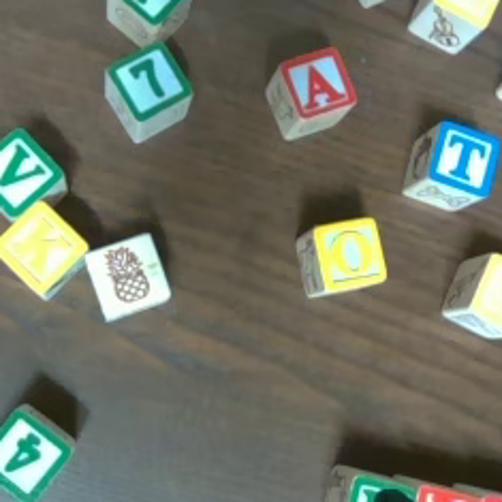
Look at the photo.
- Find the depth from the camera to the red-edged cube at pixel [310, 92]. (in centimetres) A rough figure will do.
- The camera is 32 centimetres from the red-edged cube at pixel [310, 92].
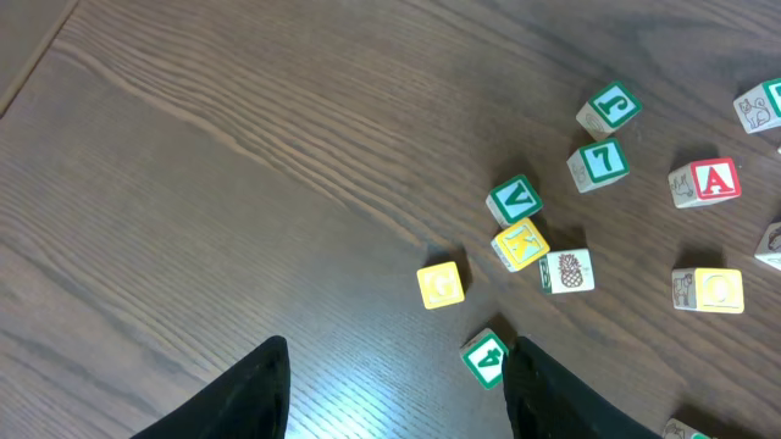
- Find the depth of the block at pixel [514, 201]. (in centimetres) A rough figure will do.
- The camera is 30 centimetres from the block at pixel [514, 201].
